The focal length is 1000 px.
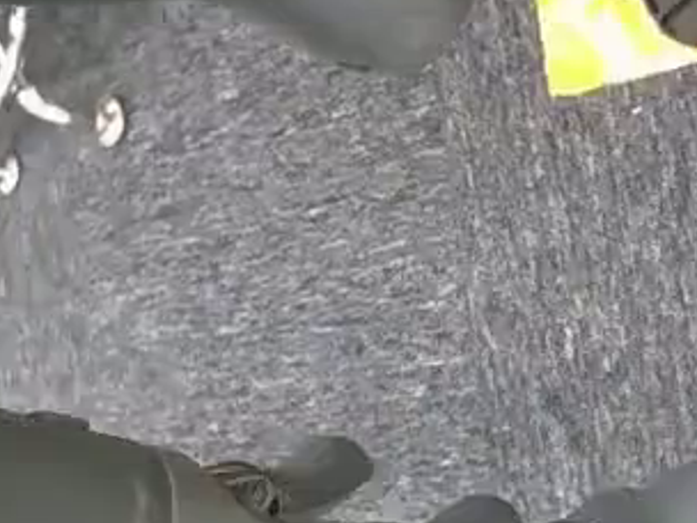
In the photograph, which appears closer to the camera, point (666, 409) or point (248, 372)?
point (666, 409)

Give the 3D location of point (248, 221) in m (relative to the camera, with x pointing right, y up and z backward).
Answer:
(-0.085, 0.036, -0.902)

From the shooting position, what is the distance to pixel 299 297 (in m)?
0.86

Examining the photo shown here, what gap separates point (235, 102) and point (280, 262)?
154 millimetres

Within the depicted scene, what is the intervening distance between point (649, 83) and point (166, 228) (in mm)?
510

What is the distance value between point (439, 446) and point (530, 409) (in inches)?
3.55

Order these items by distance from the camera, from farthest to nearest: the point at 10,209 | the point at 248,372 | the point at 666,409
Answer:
1. the point at 10,209
2. the point at 248,372
3. the point at 666,409

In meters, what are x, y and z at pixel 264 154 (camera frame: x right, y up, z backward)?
(-0.070, 0.094, -0.889)

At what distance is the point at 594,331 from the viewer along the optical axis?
2.205 feet

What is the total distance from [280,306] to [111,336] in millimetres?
245

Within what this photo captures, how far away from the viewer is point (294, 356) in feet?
2.84

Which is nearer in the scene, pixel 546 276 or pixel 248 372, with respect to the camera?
pixel 546 276

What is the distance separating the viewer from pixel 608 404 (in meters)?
0.67

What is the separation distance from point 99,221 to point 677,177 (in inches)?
24.59

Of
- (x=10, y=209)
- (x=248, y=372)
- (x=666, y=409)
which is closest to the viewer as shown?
(x=666, y=409)

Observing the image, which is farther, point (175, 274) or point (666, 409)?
point (175, 274)

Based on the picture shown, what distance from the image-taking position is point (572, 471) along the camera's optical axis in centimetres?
68.5

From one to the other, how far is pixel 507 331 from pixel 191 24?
0.44 m

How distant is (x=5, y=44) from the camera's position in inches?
42.98

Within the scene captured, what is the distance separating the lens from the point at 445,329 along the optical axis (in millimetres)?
758

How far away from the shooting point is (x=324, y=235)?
0.84 m

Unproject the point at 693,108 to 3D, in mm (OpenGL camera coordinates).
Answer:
(224, 99, -620)

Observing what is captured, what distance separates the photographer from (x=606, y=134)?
663 millimetres
